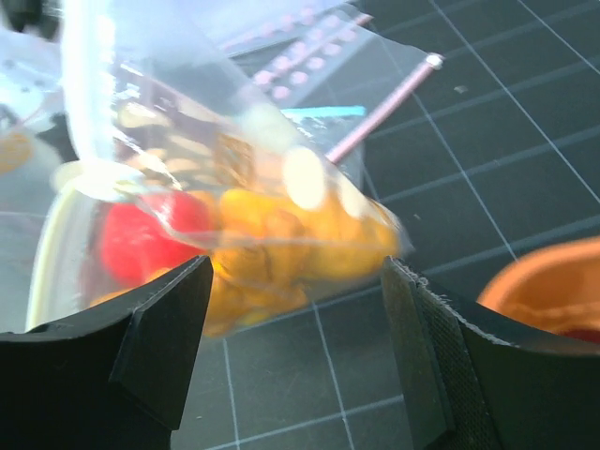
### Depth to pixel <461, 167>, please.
17.4 in

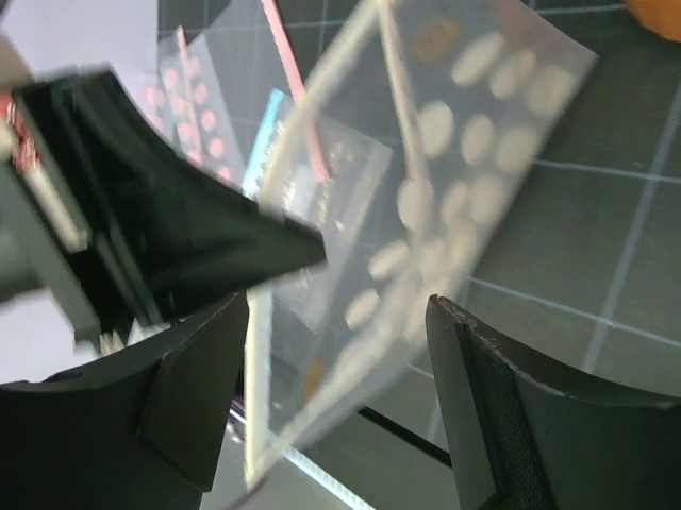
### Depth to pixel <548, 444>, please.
2.4 in

